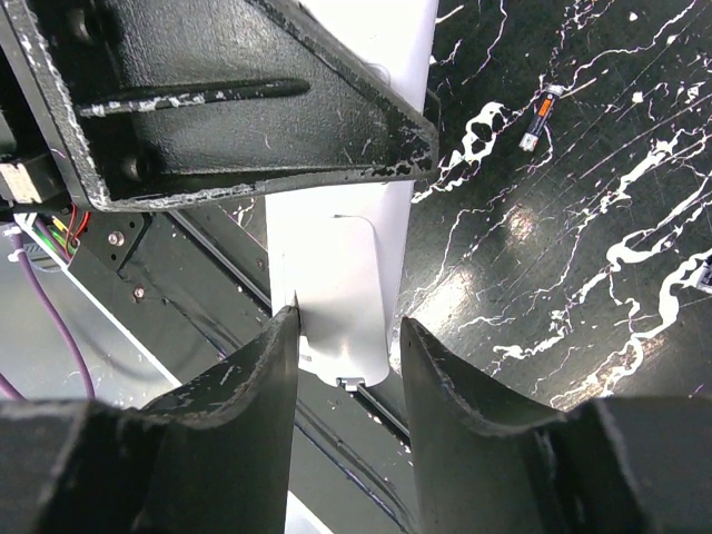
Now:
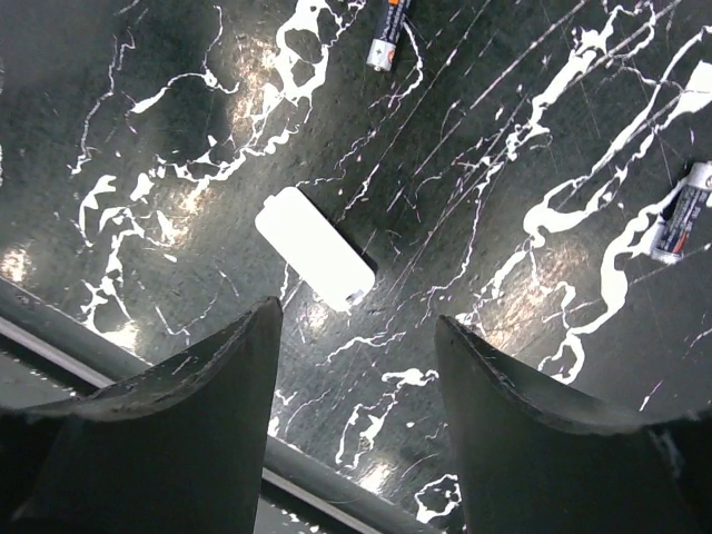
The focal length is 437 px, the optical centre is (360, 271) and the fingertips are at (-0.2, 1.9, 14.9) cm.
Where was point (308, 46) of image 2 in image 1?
[484, 132]
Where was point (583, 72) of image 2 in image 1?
[656, 165]
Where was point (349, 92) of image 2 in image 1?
[505, 161]
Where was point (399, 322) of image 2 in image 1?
[512, 310]
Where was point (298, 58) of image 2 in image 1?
[477, 138]
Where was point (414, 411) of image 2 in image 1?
[512, 377]
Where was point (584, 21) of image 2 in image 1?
[659, 135]
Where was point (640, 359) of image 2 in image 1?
[686, 365]
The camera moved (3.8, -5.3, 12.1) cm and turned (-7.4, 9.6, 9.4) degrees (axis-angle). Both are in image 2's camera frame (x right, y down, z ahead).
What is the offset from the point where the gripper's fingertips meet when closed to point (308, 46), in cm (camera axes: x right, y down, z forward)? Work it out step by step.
In image 1: (484, 132)
Lens distortion: small
Without the rotation = (484, 132) rotated by (7.4, -9.6, -9.4) degrees = (383, 59)
Parallax in x = 383 − 308 = 75 px
Pixels from centre = 383 − 360 = 23 px
Depth = (focal length × move right − pixels from centre × move ahead) / parallax = (437 × 3.8 − 23 × 12.1) / 75 = (1660.6 − 278.3) / 75 = 1382.3 / 75 = 18.4 cm
Right of the camera = (x − centre x) × depth / focal length = (308 − 360) × 18.4 / 437 = -2.2 cm
Down from the camera = (y − centre y) × depth / focal length = (46 − 271) × 18.4 / 437 = -9.5 cm
From the fingertips = (right, down, depth) − fingertips = (-2.2, -9.5, 18.4) − (-0.2, 1.9, 14.9) = (-2.0, -11.4, 3.5) cm
Would the fingertips close on that exact spot? no
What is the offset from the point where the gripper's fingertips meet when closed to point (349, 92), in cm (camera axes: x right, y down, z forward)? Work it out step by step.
In image 1: (505, 161)
Lens distortion: small
Without the rotation = (505, 161) rotated by (7.4, -9.6, -9.4) degrees = (408, 87)
Parallax in x = 408 − 349 = 59 px
Pixels from centre = 408 − 360 = 48 px
Depth = (focal length × move right − pixels from centre × move ahead) / parallax = (437 × 3.8 − 48 × 12.1) / 59 = (1660.6 − 580.8) / 59 = 1079.8 / 59 = 18.3 cm
Right of the camera = (x − centre x) × depth / focal length = (349 − 360) × 18.3 / 437 = -0.5 cm
Down from the camera = (y − centre y) × depth / focal length = (92 − 271) × 18.3 / 437 = -7.5 cm
From the fingertips = (right, down, depth) − fingertips = (-0.5, -7.5, 18.3) − (-0.2, 1.9, 14.9) = (-0.3, -9.4, 3.4) cm
Would the fingertips close on that exact spot? no
